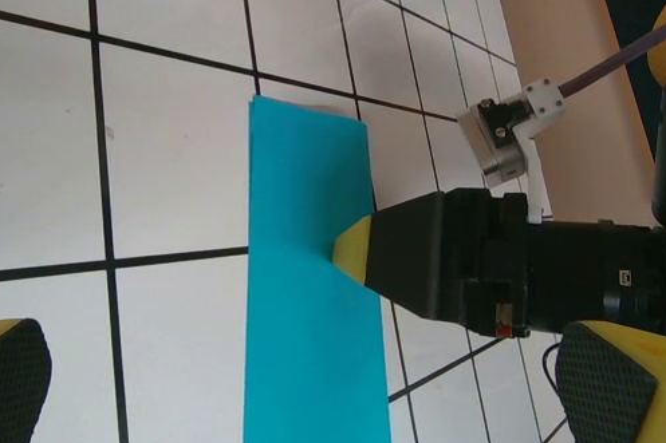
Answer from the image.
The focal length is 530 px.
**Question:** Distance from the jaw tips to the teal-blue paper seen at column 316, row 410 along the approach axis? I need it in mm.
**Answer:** 119

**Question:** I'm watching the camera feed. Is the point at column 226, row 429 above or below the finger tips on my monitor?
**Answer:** below

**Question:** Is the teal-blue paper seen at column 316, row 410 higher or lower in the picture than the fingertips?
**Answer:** lower

